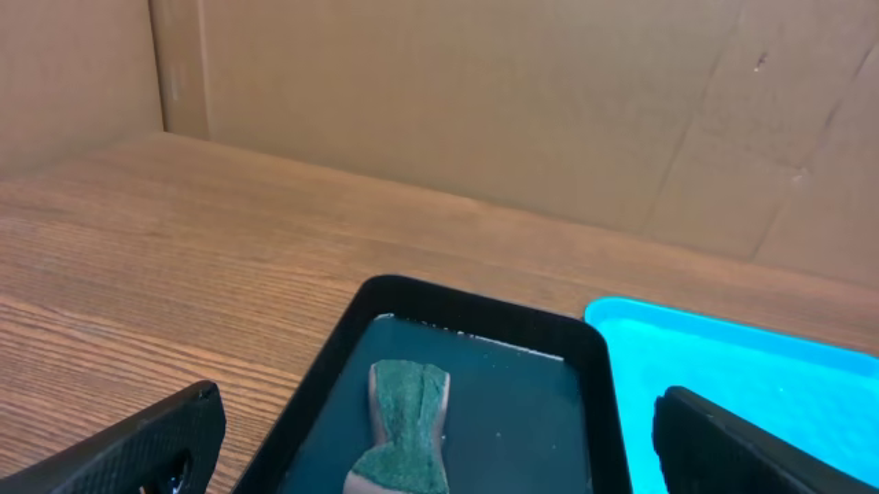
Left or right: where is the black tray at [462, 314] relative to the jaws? right
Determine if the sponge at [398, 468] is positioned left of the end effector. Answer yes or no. yes
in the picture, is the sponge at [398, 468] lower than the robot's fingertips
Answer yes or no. yes
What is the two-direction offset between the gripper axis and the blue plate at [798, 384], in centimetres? 30.5 cm to the right, then 19.8 cm down
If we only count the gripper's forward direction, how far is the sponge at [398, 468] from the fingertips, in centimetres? approx. 8.5 cm
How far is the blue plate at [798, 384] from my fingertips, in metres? approx. 0.423 m
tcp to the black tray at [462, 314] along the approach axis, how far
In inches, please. approx. 8.9 in
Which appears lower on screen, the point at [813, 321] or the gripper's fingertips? the gripper's fingertips
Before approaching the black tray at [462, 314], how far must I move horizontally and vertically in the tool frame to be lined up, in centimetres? 1.7 cm to the right, then 13.3 cm down
